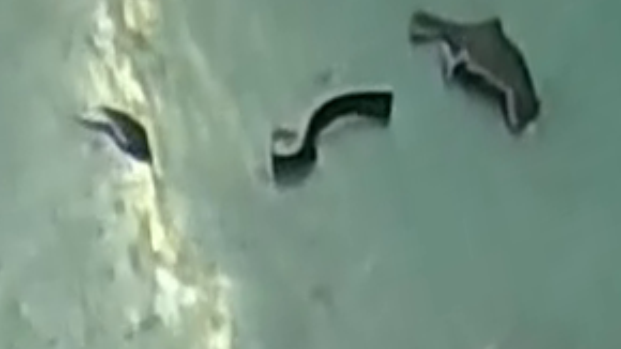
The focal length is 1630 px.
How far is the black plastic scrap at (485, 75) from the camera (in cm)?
32.1
